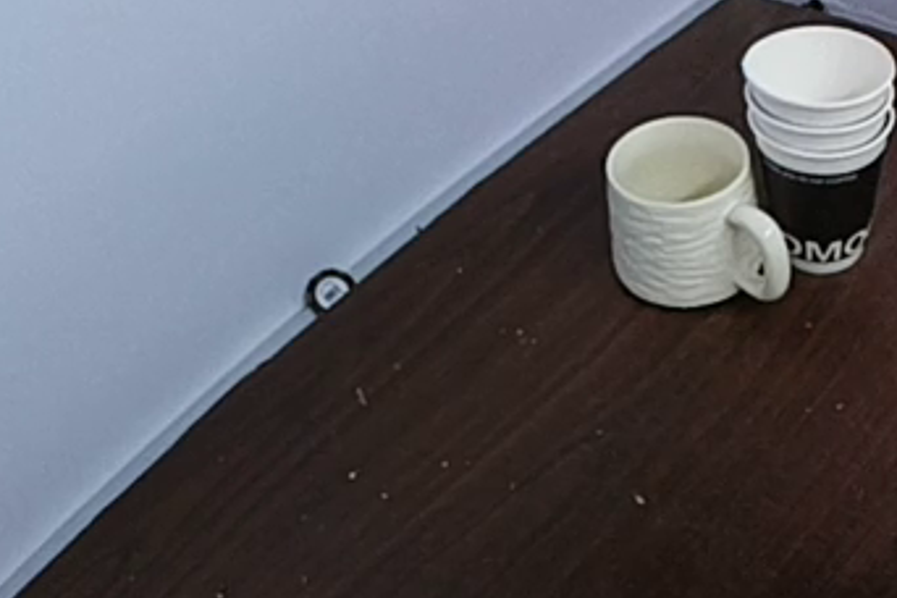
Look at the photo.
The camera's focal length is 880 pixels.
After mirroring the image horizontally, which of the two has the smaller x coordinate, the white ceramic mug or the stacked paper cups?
The stacked paper cups
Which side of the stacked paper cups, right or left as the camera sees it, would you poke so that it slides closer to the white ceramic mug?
Right
